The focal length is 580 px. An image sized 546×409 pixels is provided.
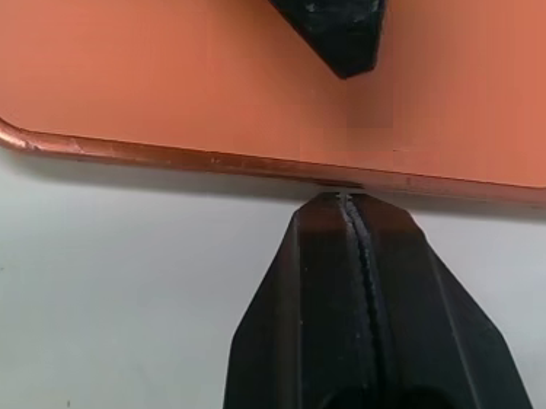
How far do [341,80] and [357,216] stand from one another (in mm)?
26

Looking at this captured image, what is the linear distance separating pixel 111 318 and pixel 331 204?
42 millimetres

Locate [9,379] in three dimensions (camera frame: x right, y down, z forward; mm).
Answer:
(-41, 27, 92)

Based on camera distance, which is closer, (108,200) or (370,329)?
(370,329)

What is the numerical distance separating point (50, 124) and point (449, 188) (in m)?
0.067

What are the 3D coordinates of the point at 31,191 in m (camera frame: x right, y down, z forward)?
(-0.038, -0.002, 0.092)

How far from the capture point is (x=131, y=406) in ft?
0.316

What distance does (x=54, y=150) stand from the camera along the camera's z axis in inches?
3.30

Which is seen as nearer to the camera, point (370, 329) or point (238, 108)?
point (370, 329)

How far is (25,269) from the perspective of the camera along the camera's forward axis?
0.303 ft

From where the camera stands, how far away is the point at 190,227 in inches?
3.80

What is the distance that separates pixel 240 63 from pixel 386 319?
0.046 metres

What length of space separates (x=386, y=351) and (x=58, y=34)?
0.204ft

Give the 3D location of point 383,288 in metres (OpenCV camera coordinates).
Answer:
(0.013, 0.010, 0.066)

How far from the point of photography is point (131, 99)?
0.085 metres

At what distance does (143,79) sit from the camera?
85 mm

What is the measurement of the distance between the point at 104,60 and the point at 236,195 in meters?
0.030

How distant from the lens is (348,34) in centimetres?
7.9

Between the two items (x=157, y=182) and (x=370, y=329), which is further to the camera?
(x=157, y=182)

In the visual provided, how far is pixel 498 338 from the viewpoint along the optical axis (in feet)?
0.211

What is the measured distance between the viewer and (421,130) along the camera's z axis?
3.86 inches
